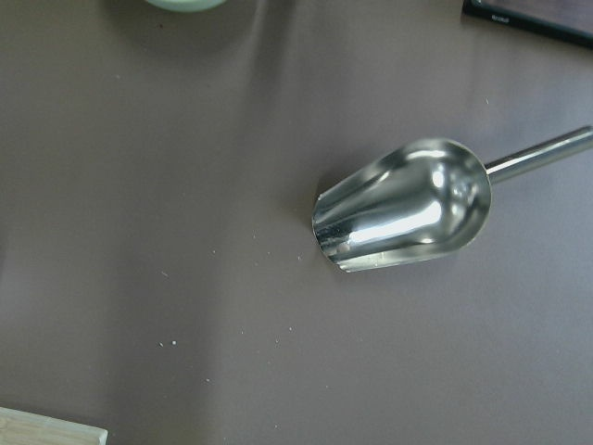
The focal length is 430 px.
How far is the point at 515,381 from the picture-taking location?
398 mm

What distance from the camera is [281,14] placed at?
1.259 feet

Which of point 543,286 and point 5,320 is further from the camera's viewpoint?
point 543,286

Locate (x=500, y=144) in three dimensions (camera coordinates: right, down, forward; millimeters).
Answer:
(189, -72, 399)

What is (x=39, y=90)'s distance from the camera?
36.8 cm

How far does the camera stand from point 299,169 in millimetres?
384

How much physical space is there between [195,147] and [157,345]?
17.6cm

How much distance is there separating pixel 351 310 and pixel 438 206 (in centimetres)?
11.9

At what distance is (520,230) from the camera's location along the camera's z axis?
1.310 feet

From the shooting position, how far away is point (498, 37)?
39.9cm

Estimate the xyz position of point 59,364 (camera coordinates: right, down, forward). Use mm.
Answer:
(-204, 123, 367)

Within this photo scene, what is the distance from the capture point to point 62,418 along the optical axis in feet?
1.204

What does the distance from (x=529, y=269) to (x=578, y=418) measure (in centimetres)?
15.0

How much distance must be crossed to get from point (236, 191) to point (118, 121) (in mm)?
119

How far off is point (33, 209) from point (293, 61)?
260 millimetres

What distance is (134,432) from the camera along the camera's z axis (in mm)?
371

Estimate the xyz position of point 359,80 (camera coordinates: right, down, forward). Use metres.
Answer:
(0.056, -0.128, 0.389)

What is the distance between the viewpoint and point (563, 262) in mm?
402

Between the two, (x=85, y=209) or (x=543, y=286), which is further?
(x=543, y=286)

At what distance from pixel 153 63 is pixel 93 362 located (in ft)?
0.868
